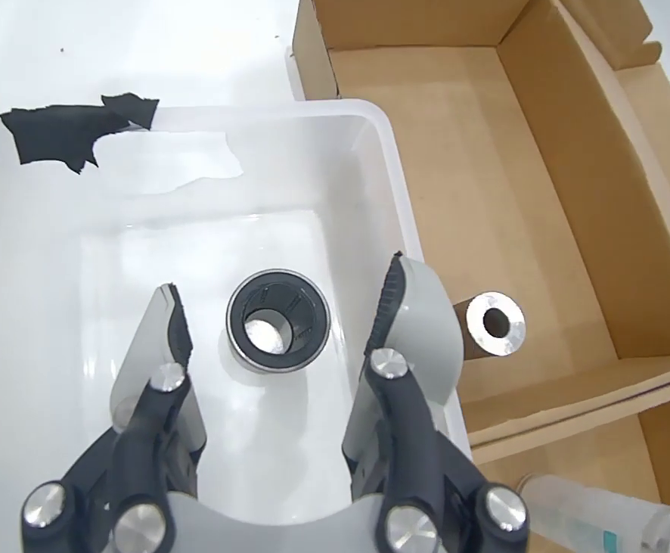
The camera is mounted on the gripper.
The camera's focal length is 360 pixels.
The surface at (x=226, y=408) and the surface at (x=269, y=122) are 16.9 cm apart.
Of the surface at (x=269, y=122) and the surface at (x=225, y=260), the one sitting further away is the surface at (x=225, y=260).
The 3D distance between the surface at (x=138, y=140) and the surface at (x=373, y=243) comes to 13.2 cm.
